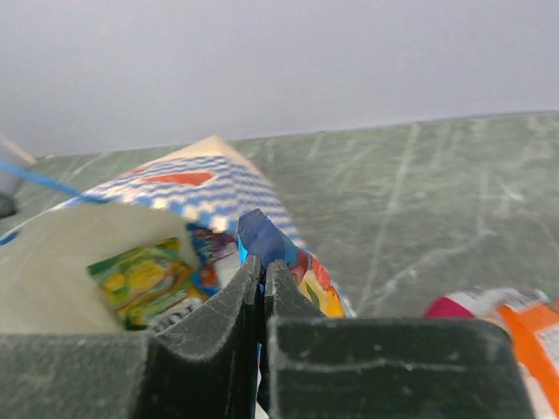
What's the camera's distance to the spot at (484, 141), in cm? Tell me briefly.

Around 57.7 cm.

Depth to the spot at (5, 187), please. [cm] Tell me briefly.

Roughly 82.4 cm from the viewpoint.

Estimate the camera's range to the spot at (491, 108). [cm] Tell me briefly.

It's about 59.2 cm away.

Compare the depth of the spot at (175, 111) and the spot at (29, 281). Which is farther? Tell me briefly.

The farther one is the spot at (175, 111).

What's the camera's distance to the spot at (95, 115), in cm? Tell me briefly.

The spot at (95, 115) sits about 73.2 cm away.

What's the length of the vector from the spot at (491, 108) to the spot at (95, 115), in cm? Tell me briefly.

I'd say 66.8 cm.

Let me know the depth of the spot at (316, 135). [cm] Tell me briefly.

Maybe 67.2 cm.

